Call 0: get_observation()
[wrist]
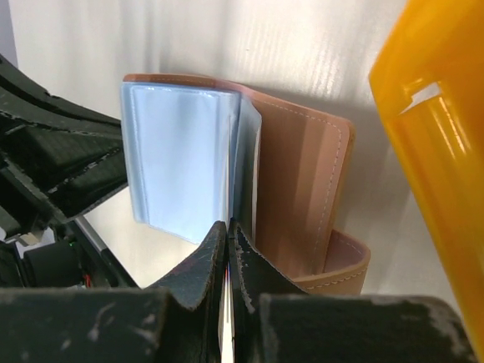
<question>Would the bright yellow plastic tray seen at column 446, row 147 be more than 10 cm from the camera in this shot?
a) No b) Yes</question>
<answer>a</answer>
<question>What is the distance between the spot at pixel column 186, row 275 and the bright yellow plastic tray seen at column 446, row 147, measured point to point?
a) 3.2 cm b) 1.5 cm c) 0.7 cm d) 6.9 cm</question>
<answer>d</answer>
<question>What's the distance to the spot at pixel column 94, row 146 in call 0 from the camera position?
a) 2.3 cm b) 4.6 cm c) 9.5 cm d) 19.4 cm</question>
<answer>d</answer>
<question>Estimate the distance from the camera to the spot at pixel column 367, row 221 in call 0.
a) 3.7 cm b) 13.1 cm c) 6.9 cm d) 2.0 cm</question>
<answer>b</answer>
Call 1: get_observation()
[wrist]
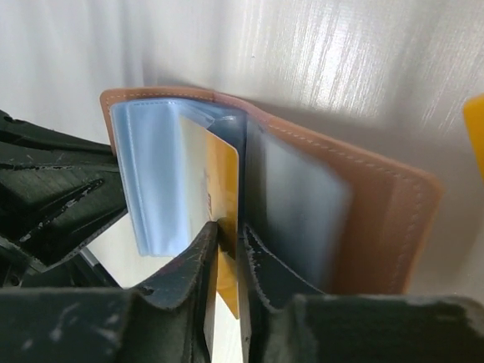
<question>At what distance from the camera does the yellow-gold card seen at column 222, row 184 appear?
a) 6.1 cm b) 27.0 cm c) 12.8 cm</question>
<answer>c</answer>
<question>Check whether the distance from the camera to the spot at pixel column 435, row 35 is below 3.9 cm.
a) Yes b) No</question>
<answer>b</answer>
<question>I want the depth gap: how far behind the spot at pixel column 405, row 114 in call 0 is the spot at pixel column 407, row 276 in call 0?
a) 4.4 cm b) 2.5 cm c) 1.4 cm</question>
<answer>a</answer>
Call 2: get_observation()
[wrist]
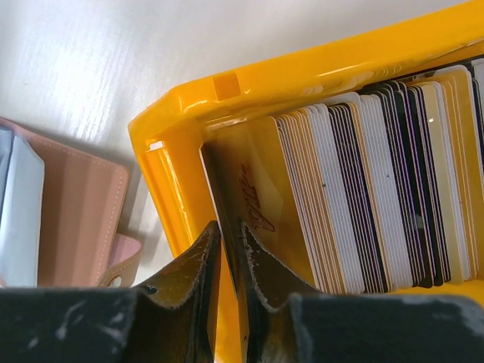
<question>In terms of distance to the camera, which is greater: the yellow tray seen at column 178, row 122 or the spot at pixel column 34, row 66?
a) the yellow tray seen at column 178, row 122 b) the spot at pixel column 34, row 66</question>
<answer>b</answer>
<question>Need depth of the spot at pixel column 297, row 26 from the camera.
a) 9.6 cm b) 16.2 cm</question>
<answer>b</answer>
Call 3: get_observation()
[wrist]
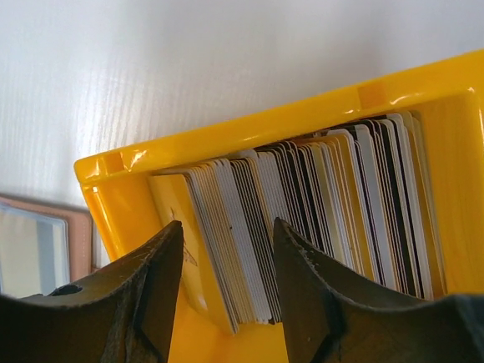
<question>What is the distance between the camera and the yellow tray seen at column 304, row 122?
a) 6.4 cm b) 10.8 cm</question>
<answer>b</answer>
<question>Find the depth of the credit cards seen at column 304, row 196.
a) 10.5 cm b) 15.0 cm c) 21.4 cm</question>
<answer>b</answer>
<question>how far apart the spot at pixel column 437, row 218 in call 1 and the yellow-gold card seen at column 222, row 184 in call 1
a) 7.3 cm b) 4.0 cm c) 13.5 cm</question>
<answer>a</answer>
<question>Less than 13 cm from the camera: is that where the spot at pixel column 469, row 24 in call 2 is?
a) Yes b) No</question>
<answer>a</answer>
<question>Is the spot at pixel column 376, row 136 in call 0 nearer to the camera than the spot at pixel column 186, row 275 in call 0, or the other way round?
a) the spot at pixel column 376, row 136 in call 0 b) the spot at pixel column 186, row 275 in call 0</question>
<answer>b</answer>
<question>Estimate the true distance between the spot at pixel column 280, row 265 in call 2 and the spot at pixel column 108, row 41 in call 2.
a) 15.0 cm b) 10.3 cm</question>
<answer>a</answer>
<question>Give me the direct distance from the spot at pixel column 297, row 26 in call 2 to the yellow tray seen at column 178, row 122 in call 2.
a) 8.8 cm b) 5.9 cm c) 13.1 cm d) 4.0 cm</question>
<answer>a</answer>
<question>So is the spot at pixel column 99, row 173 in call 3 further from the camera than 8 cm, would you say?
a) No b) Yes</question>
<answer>b</answer>
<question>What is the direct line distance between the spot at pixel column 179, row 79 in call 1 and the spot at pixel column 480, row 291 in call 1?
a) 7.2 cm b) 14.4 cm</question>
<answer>b</answer>
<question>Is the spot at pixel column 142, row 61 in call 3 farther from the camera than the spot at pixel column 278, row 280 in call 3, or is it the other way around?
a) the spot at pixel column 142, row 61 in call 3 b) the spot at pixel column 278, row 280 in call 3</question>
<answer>a</answer>
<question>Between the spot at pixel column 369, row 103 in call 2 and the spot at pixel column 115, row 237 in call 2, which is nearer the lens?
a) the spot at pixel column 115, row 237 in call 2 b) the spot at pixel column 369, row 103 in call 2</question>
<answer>b</answer>
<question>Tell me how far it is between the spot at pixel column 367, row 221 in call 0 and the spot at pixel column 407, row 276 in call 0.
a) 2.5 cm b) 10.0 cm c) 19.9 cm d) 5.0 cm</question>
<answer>a</answer>
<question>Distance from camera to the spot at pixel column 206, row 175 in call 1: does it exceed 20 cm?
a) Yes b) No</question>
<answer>b</answer>
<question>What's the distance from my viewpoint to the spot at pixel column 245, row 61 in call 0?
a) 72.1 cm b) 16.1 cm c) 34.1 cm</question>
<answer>b</answer>
